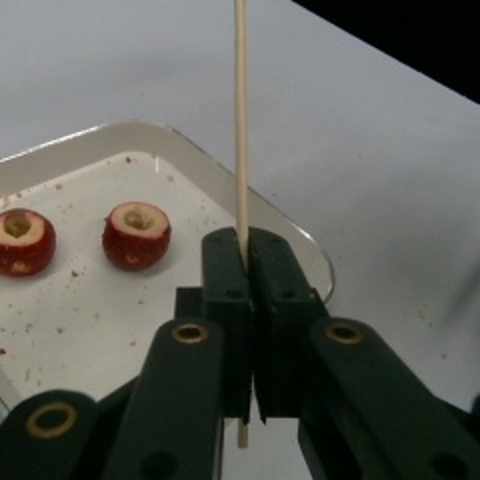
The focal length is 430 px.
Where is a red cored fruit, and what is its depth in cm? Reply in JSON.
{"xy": [17, 235], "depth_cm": 18.0}
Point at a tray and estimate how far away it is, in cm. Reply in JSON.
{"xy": [53, 331], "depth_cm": 16.9}
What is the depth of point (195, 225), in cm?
22.5
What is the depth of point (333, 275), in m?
0.198
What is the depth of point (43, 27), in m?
0.343
